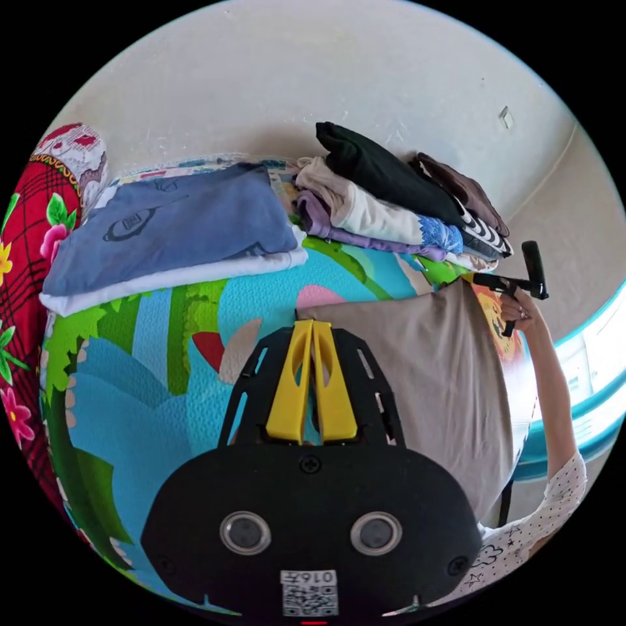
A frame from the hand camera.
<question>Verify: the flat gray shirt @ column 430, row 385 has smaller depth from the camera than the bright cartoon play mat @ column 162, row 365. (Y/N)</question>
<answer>N</answer>
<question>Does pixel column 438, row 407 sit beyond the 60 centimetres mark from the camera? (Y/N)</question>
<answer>N</answer>
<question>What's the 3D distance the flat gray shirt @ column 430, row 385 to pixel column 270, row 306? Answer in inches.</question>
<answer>11 inches</answer>
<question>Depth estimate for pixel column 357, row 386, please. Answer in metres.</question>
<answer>0.08 metres</answer>
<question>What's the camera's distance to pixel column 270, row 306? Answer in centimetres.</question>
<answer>24 centimetres</answer>
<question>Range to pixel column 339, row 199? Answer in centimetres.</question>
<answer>30 centimetres</answer>
